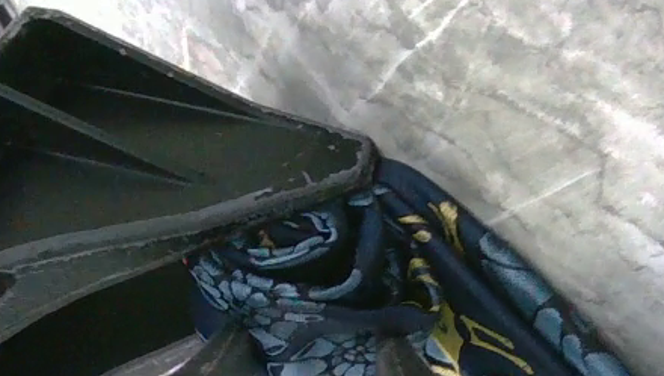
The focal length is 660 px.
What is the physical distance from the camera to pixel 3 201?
131mm

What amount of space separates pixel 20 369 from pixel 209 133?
0.07 meters

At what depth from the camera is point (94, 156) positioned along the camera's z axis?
5.41 inches

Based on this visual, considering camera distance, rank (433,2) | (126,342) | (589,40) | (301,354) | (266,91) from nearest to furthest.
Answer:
(589,40), (433,2), (301,354), (126,342), (266,91)

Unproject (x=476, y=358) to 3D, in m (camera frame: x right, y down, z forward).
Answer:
(0.029, 0.035, 0.131)

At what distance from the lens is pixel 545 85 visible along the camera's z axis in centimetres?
9.9

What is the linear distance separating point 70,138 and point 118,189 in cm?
1.5

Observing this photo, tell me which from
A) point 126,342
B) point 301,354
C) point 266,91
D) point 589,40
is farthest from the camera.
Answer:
point 266,91

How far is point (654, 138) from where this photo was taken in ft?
0.28

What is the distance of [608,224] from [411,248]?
44mm

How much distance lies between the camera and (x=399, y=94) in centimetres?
13.1

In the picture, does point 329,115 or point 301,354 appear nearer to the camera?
point 301,354

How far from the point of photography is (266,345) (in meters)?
0.13

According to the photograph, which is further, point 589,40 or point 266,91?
point 266,91

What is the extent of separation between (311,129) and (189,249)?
0.04 metres

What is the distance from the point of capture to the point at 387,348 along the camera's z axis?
0.389 feet

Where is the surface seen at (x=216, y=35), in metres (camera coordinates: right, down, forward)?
(-0.034, -0.044, 0.197)

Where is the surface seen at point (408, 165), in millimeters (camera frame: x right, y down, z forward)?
(16, -4, 138)

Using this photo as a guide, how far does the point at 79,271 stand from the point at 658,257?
0.321 ft

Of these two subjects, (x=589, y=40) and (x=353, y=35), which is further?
(x=353, y=35)

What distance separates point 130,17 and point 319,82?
0.448 feet

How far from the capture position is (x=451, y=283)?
13.0 centimetres

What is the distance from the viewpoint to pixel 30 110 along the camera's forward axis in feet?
0.44
